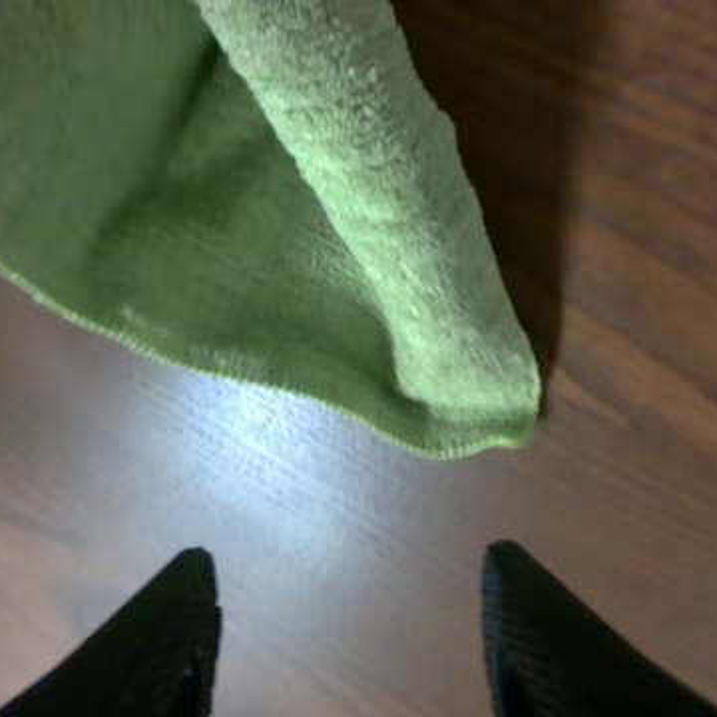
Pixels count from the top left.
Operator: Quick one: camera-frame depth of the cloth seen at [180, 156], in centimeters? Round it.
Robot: 20 cm.
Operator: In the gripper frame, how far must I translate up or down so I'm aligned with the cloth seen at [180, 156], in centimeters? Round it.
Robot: Up: 4 cm.
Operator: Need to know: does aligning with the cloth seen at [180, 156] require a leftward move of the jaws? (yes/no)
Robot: Yes.
